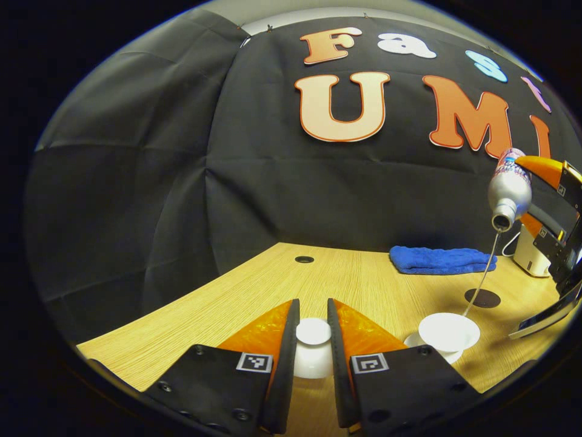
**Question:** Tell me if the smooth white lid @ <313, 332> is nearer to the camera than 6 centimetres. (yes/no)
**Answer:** No.

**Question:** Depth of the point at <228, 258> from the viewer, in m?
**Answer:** 0.728 metres.

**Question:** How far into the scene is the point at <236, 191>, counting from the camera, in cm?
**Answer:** 67.5 centimetres.

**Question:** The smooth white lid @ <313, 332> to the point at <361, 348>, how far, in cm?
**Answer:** 3.3 centimetres.

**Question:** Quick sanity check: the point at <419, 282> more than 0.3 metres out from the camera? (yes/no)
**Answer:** Yes.

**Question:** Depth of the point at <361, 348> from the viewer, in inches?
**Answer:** 2.9 inches.

